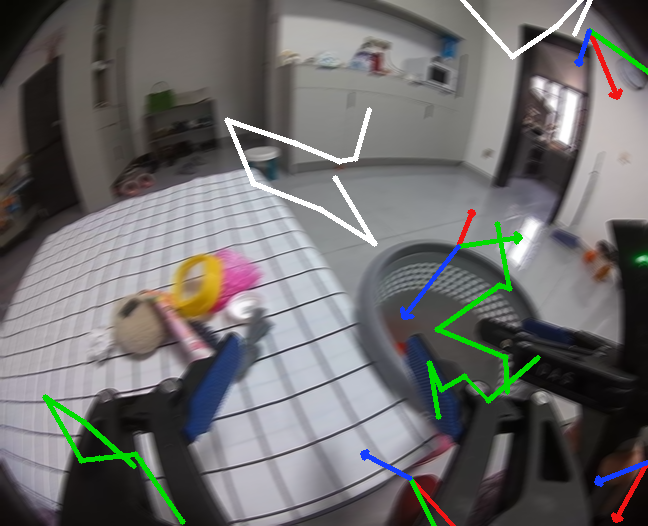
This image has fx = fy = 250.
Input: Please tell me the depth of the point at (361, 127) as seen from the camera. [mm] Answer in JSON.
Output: {"estimate_mm": 1651}
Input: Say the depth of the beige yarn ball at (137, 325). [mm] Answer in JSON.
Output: {"estimate_mm": 193}
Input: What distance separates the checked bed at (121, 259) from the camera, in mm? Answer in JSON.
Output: {"estimate_mm": 314}
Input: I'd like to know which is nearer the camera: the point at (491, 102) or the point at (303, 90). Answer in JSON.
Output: {"estimate": "point at (303, 90)"}
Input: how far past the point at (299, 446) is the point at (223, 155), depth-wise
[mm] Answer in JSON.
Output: {"estimate_mm": 1995}
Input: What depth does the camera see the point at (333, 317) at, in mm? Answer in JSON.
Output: {"estimate_mm": 262}
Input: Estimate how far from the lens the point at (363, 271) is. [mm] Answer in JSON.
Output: {"estimate_mm": 989}
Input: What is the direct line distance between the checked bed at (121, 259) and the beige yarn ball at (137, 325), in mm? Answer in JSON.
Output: {"estimate_mm": 209}
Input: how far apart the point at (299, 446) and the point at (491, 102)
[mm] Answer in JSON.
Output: {"estimate_mm": 3039}
